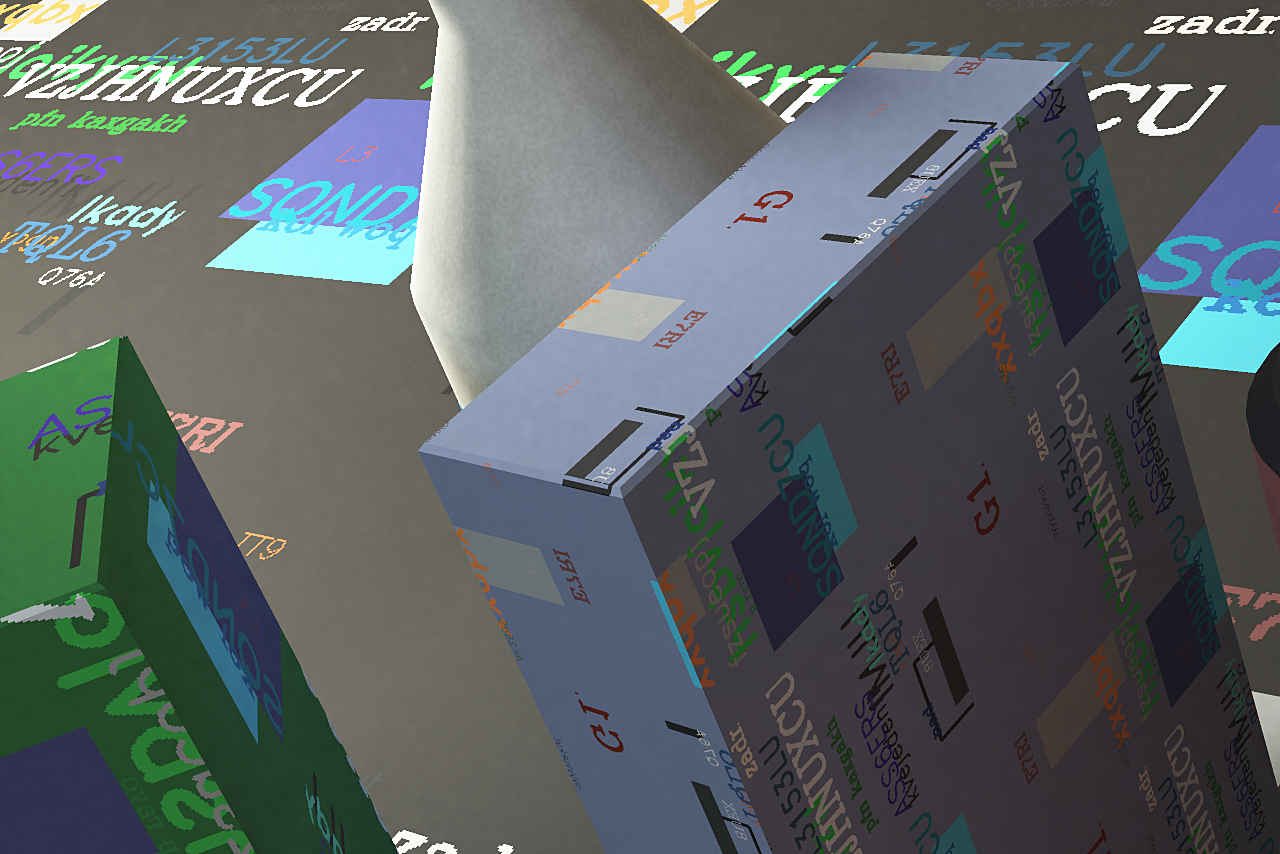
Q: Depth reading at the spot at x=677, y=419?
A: 11.3 inches
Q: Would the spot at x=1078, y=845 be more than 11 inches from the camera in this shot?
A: yes
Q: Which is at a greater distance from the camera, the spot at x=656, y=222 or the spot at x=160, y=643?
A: the spot at x=656, y=222
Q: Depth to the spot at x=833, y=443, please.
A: 12.0 inches
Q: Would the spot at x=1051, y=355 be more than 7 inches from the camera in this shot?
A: yes
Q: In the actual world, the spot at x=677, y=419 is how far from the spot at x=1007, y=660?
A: 2.9 inches
